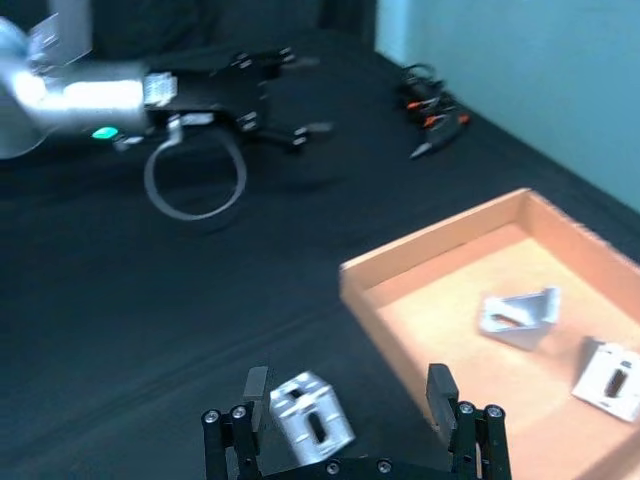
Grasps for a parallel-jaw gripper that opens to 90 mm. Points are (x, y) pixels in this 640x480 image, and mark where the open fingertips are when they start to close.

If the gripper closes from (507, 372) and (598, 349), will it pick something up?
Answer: No

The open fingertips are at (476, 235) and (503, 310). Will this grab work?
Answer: No

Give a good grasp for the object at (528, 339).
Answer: [[524, 292], [534, 359]]

